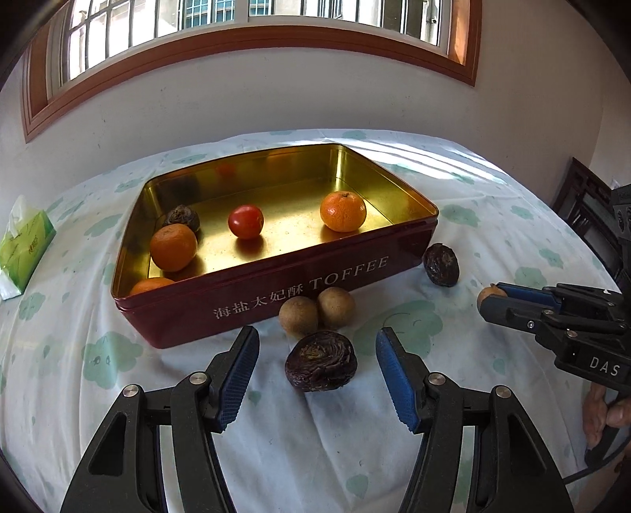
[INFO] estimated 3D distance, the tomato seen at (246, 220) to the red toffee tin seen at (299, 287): 8.8 cm
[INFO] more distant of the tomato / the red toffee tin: the tomato
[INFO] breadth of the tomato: 3.2 cm
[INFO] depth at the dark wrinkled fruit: 11.0 cm
